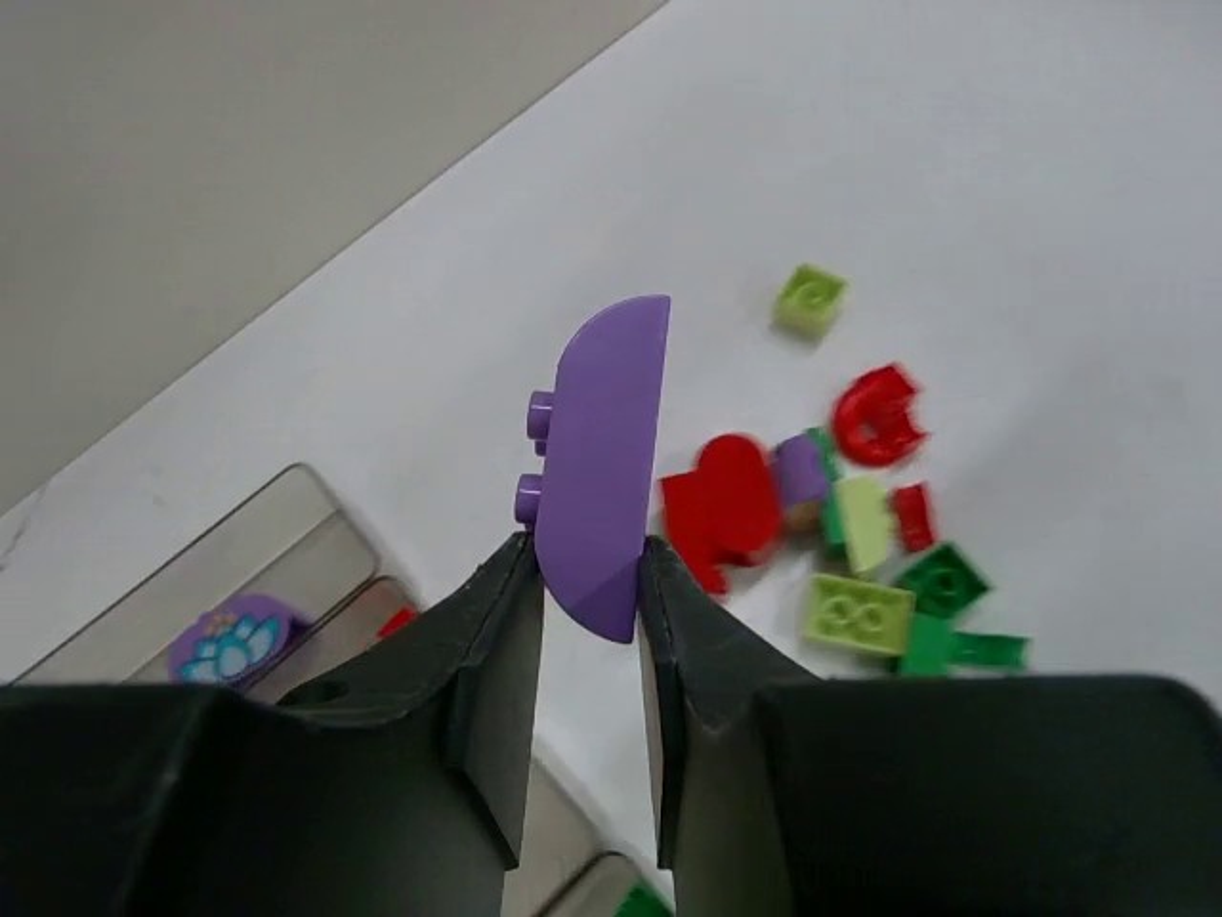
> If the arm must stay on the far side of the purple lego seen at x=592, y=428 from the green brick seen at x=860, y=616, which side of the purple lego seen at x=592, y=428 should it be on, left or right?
left
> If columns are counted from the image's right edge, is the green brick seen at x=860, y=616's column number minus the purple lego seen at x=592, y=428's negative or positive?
negative
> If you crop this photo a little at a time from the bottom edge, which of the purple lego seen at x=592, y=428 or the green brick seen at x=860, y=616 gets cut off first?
the green brick
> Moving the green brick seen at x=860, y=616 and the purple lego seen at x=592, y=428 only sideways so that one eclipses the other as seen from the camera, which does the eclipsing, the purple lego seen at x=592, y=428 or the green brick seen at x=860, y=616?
the purple lego
